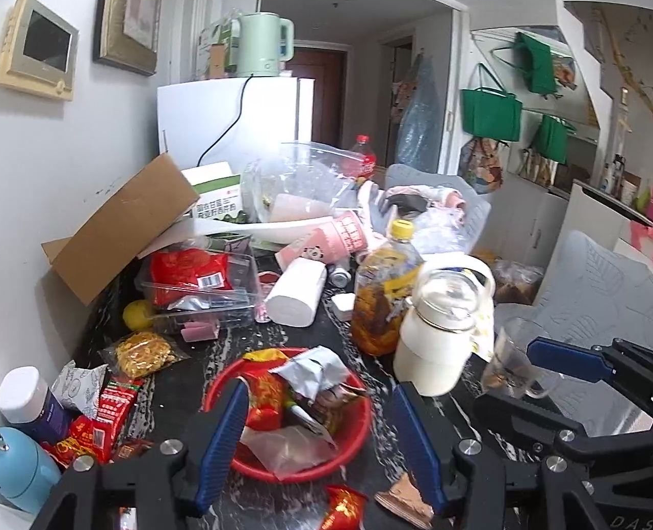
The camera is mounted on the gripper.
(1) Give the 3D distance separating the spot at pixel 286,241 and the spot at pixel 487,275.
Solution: ~415mm.
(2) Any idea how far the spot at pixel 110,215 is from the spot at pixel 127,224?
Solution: ~27mm.
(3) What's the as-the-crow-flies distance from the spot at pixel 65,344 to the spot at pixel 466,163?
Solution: ~2179mm.
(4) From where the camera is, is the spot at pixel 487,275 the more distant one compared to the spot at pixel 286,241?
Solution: No.
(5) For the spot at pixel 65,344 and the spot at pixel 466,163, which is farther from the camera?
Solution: The spot at pixel 466,163.
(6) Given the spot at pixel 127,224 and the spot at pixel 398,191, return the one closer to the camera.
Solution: The spot at pixel 127,224.
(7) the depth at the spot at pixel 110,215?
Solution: ~342mm.
